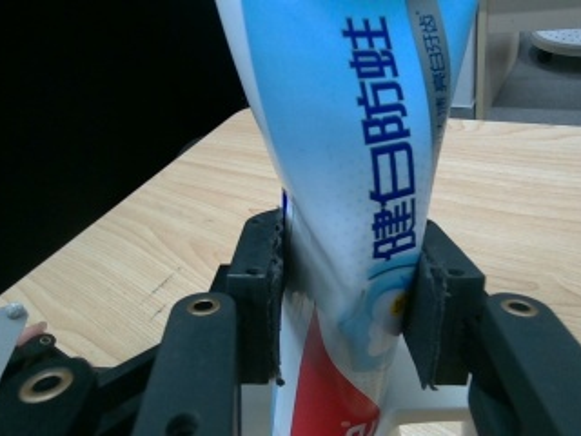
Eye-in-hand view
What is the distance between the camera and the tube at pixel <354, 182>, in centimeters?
7.1 centimeters
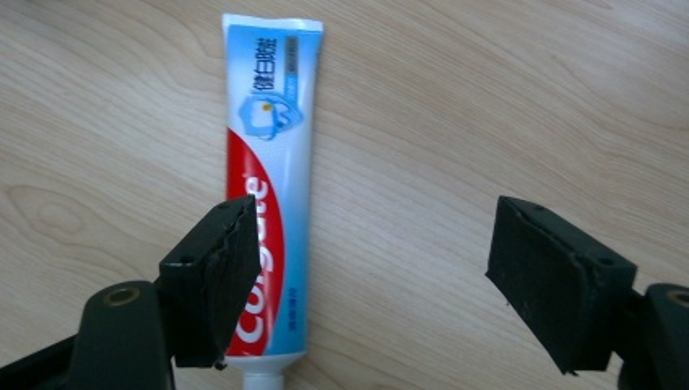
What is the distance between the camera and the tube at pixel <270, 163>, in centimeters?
16.7 centimeters
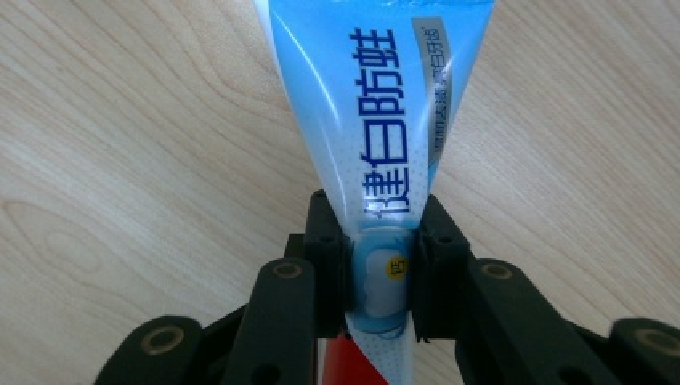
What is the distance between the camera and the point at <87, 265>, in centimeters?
14.5 centimeters
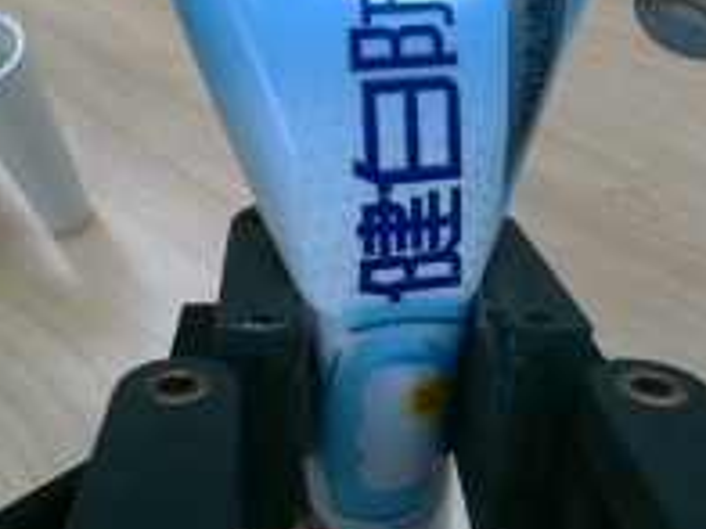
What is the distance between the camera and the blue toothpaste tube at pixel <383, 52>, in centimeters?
7.0 centimeters
